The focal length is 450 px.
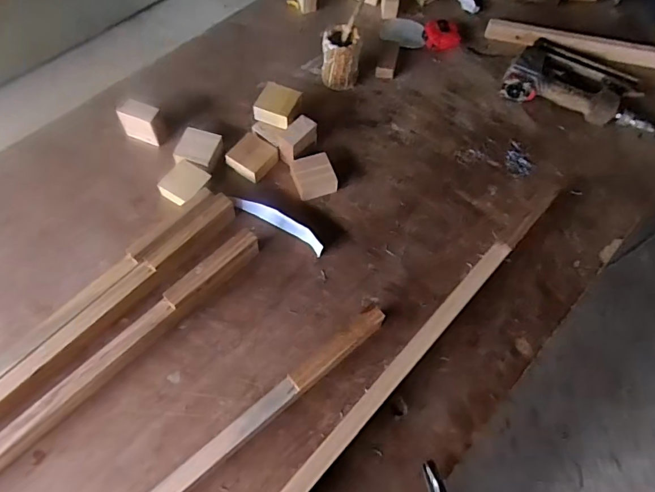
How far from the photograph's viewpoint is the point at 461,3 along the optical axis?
2.977 feet

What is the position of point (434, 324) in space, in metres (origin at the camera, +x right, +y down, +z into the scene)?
(0.142, 0.104, 0.597)

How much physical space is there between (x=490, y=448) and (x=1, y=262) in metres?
1.198

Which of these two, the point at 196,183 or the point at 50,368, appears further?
the point at 196,183

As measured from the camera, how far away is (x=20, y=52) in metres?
1.607

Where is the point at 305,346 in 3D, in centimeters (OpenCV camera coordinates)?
(-2.9, 13.6, 61.1)

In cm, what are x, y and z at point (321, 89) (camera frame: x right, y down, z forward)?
(-1.1, -28.6, 81.9)

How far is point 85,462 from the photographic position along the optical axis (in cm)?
54.7

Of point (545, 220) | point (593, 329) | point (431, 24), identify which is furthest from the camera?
point (593, 329)

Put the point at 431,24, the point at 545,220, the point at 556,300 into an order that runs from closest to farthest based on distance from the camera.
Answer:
the point at 556,300 < the point at 545,220 < the point at 431,24

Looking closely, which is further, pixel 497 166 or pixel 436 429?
pixel 497 166

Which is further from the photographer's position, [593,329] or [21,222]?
[593,329]

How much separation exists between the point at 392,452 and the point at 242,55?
683mm

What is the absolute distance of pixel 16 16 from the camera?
153.2 centimetres

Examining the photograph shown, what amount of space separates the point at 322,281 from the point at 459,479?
85.0 cm

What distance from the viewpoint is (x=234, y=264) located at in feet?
2.042

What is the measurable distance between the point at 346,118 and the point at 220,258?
353 mm

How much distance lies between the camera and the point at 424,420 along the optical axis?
1.878 ft

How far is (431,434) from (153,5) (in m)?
1.937

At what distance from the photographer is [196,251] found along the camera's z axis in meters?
0.653

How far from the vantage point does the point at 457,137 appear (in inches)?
30.40

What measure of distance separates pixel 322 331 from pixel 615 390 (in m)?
1.076

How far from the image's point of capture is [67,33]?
1.654 m
